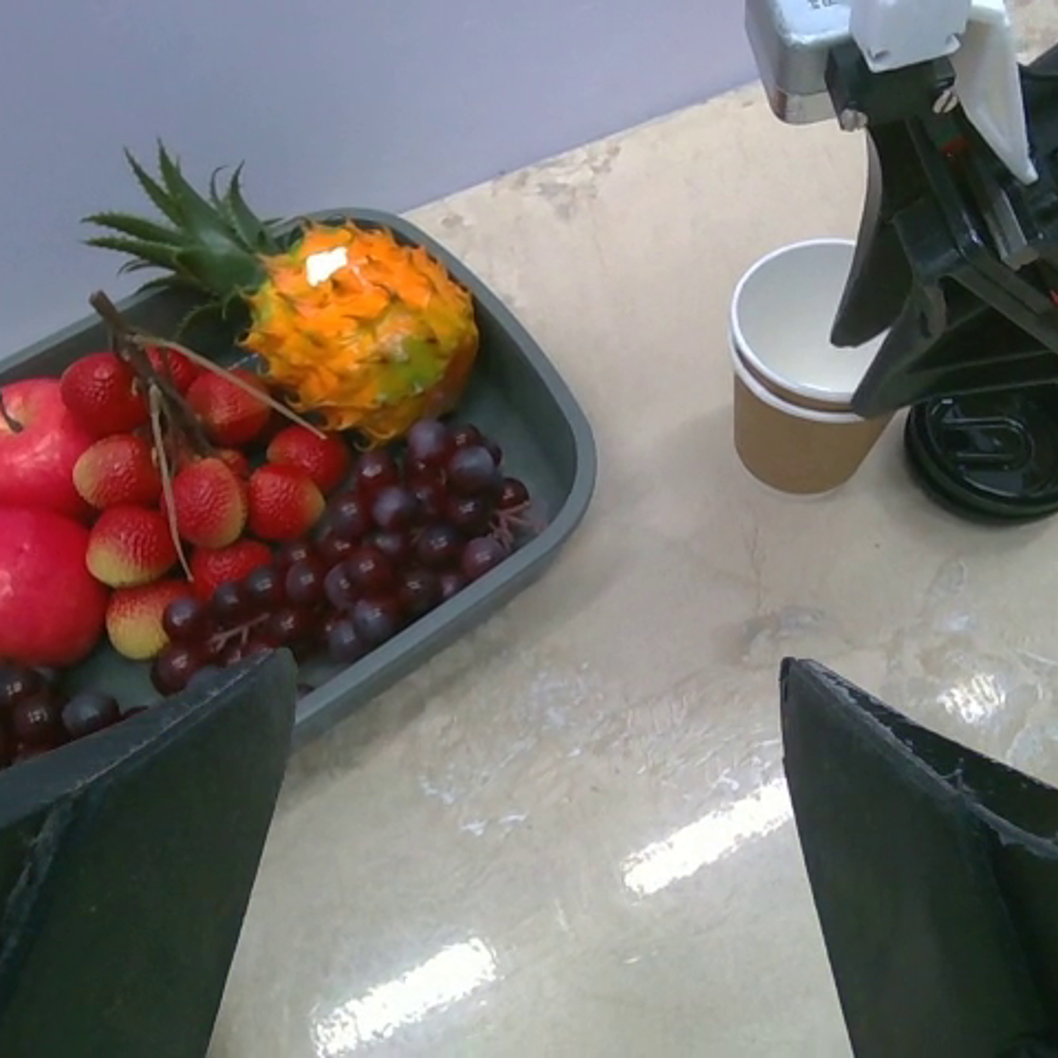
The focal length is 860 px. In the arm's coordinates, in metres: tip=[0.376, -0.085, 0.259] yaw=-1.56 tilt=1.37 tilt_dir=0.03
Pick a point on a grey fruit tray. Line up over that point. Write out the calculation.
Grey fruit tray: pixel (519, 402)
Going straight down, the gripper lands at: (608, 888)
Offset right in the picture ≈ -0.041 m
Offset up in the picture ≈ 0.231 m
Picture right, in the arm's axes = (cos(yaw), sin(yaw)) = (cos(-1.56), sin(-1.56)) = (0.011, -1.000)
Picture up, in the arm's axes = (-sin(yaw), cos(yaw)) = (1.000, 0.011)
Move = offset right × picture right + offset up × picture up = -0.041 × (0.011, -1.000) + 0.231 × (1.000, 0.011) = (0.231, 0.044) m
Target = tip + move = (0.376, -0.085) + (0.231, 0.044) = (0.607, -0.041) m
Distance to move = √(0.231² + 0.044²) = 0.235 m
Already lined up (within 0.02 m)? 0.235 ≥ 0.02, so no
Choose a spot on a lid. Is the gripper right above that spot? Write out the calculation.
Lid: pixel (1010, 452)
Going straight down, the gripper lands at: (608, 888)
Offset right in the picture ≈ 0.204 m
Offset up in the picture ≈ 0.195 m
Picture right, in the arm's axes = (cos(yaw), sin(yaw)) = (cos(-1.56), sin(-1.56)) = (0.011, -1.000)
Picture up, in the arm's axes = (-sin(yaw), cos(yaw)) = (1.000, 0.011)
Move = offset right × picture right + offset up × picture up = 0.204 × (0.011, -1.000) + 0.195 × (1.000, 0.011) = (0.197, -0.202) m
Target = tip + move = (0.376, -0.085) + (0.197, -0.202) = (0.573, -0.287) m
Distance to move = √(0.197² + (-0.202)²) = 0.282 m
Lined up (within 0.02 m)? 0.282 ≥ 0.02, so no
